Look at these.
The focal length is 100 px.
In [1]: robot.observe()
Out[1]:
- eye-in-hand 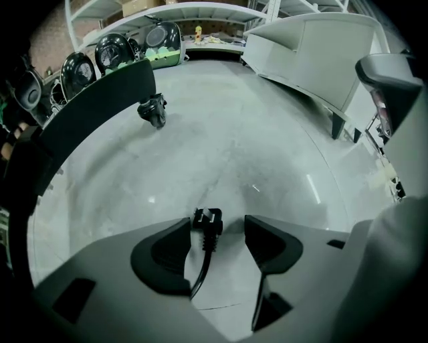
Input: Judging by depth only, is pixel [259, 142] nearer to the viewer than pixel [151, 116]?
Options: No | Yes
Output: No
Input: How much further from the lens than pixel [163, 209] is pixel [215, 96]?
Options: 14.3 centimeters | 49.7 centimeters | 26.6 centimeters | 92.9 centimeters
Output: 14.3 centimeters
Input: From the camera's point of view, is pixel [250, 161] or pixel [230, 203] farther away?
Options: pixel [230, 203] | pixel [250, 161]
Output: pixel [250, 161]
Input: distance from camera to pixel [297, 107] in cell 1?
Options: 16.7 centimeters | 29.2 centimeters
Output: 29.2 centimeters
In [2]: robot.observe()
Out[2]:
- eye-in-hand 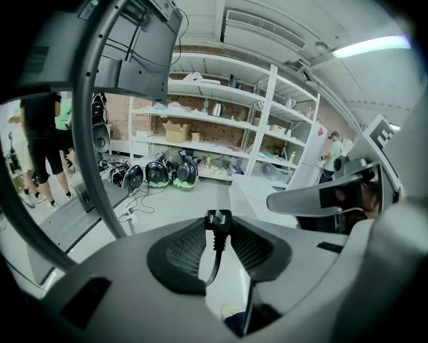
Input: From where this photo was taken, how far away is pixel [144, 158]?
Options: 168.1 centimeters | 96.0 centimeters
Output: 168.1 centimeters
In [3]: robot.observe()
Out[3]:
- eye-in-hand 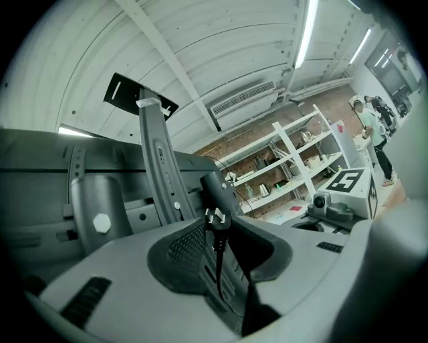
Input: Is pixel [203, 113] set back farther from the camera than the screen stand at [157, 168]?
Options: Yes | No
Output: Yes
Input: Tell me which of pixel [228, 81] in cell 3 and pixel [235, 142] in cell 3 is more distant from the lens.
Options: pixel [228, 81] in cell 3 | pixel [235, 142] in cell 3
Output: pixel [235, 142] in cell 3
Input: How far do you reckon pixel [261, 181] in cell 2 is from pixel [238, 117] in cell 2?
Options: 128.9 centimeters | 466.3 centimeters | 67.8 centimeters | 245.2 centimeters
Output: 128.9 centimeters
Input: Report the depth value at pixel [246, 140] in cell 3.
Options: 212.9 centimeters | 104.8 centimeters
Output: 212.9 centimeters
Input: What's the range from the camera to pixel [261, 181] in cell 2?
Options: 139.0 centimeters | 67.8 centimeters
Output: 139.0 centimeters
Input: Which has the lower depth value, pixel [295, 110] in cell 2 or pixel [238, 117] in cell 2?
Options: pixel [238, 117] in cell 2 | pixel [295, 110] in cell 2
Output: pixel [295, 110] in cell 2
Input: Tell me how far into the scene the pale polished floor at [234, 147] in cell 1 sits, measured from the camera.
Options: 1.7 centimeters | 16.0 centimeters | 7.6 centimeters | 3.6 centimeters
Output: 16.0 centimeters
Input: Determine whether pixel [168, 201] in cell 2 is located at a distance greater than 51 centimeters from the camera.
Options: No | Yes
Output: Yes
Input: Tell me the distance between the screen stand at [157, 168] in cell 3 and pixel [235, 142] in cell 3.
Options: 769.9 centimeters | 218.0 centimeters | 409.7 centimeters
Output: 218.0 centimeters
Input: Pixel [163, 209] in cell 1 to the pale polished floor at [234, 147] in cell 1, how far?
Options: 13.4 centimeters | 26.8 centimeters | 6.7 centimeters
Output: 13.4 centimeters
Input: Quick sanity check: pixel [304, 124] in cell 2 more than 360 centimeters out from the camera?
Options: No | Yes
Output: No
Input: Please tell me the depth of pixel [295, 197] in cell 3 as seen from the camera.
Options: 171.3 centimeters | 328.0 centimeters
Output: 171.3 centimeters
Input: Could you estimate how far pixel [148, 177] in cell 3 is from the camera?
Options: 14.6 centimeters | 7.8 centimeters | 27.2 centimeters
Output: 14.6 centimeters
